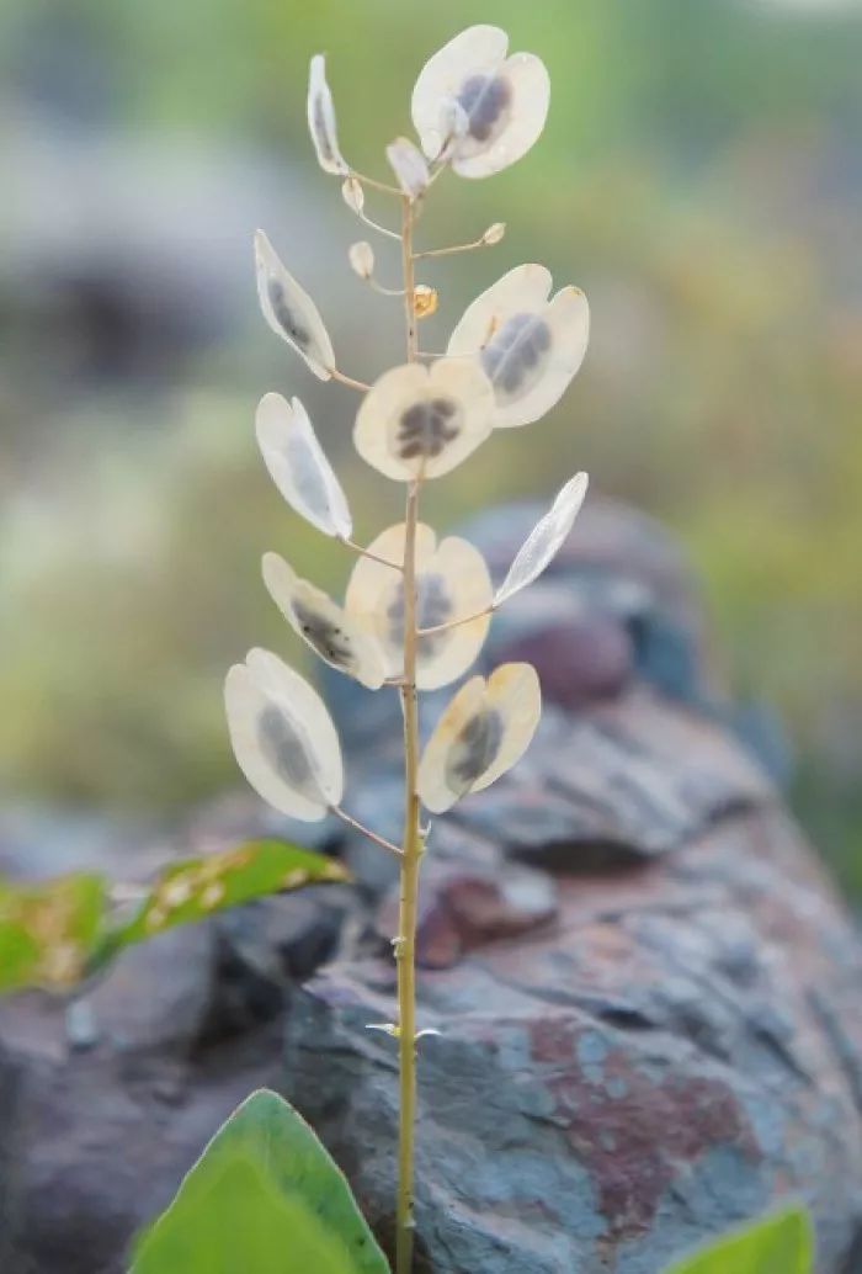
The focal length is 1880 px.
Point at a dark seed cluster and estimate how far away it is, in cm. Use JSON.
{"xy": [285, 749], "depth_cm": 13.4}
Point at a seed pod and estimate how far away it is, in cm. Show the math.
Pixel: (283, 737)
Edges: (248, 654), (322, 818)
Size in the image = sqrt((322 - 248)^2 + (818 - 654)^2) = 180 px
Physical size ≈ 1.3 cm
Depth = focal length * physical size / size in the image = 1880 * 1.3 / 180 = 13.6 cm
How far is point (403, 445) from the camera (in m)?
0.126
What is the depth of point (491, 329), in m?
0.134
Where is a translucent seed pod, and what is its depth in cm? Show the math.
Pixel: (435, 603)
Edges: (383, 531), (462, 674)
Size in the image = sqrt((462 - 383)^2 + (674 - 531)^2) = 163 px
Physical size ≈ 1.2 cm
Depth = focal length * physical size / size in the image = 1880 * 1.2 / 163 = 13.8 cm
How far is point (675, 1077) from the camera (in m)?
0.165
